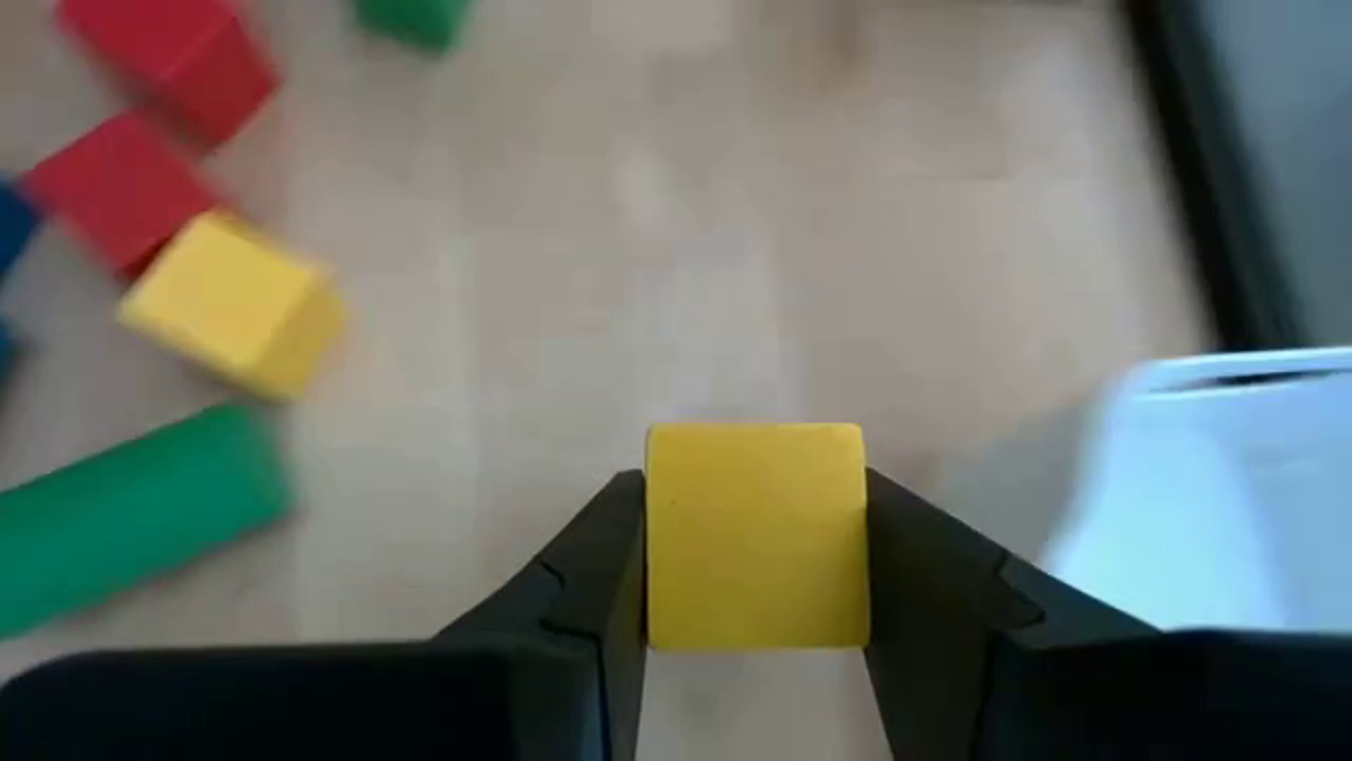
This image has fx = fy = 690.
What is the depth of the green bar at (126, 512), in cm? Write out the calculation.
Actual span: about 2.9 cm
Edge pixels: (103, 454), (151, 575)
Span in pixels = sqrt((151 - 103)^2 + (575 - 454)^2) = 130 px
Depth = focal length * actual span / span in pixels = 690 * 2.9 / 130 = 15.4 cm
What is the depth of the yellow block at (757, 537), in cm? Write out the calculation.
Actual span: about 2.9 cm
Edge pixels: (757, 425), (757, 647)
Span in pixels = 647 - 425 = 222 px
Depth = focal length * actual span / span in pixels = 690 * 2.9 / 222 = 9.0 cm
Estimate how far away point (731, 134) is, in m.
0.23
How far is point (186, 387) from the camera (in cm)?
17.6
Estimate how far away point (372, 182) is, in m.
0.20
